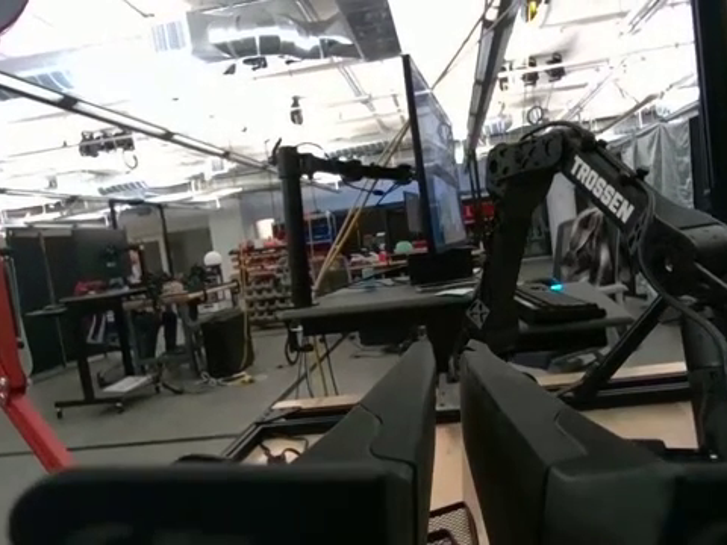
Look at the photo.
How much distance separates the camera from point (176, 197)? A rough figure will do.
527 cm
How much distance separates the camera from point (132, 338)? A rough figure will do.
418 cm
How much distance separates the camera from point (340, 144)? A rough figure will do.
493 cm
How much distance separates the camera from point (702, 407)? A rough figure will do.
36 cm
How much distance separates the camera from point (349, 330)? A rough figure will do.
117 cm
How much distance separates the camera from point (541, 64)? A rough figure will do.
457 cm
